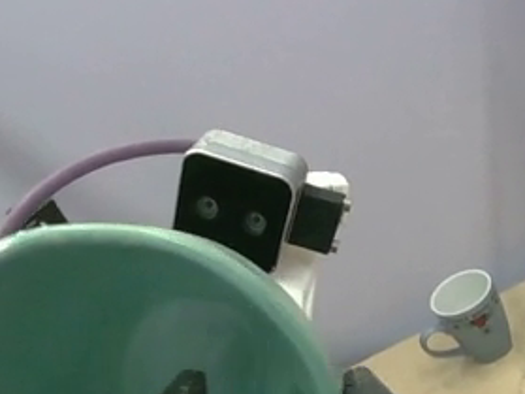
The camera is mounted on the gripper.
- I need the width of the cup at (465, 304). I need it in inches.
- 3.3 inches
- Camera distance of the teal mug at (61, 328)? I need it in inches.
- 6.1 inches
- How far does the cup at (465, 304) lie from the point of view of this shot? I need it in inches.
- 31.3 inches
